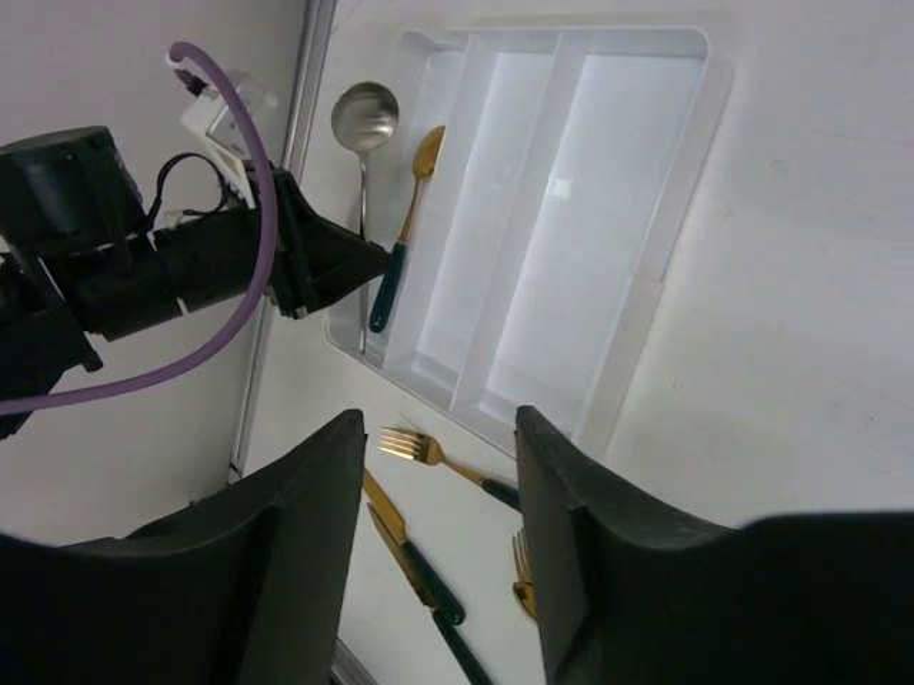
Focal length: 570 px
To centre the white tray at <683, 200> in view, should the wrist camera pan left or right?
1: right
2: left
1
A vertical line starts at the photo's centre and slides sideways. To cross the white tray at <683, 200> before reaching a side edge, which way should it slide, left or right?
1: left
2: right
2
